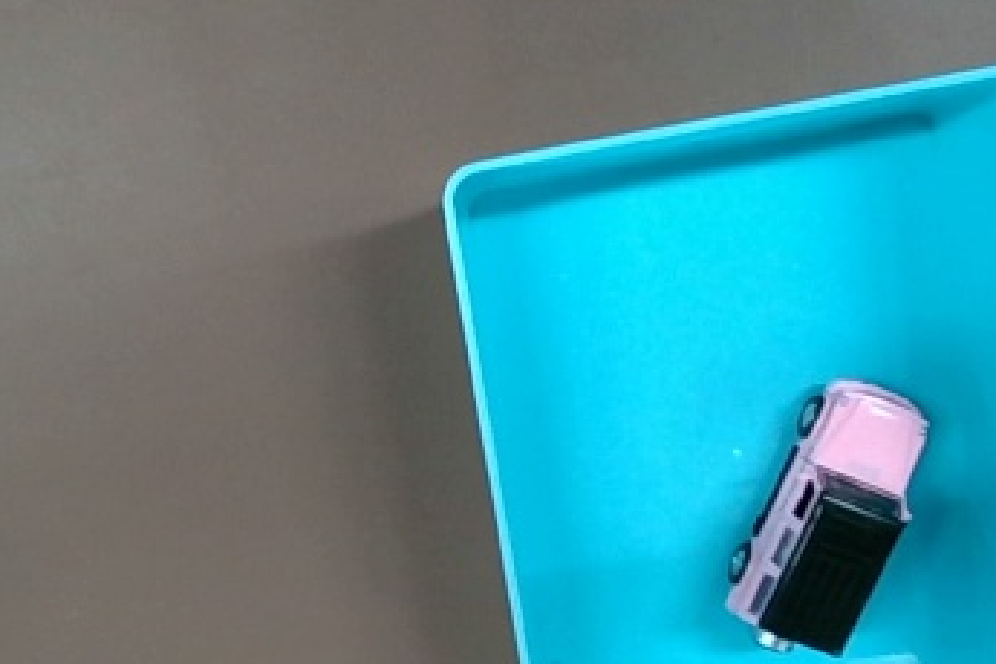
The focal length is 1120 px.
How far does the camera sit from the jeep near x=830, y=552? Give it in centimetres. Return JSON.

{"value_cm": 50.0}

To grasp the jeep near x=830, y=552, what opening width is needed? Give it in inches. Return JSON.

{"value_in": 2.2}

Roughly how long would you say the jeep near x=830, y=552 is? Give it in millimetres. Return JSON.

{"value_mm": 131}

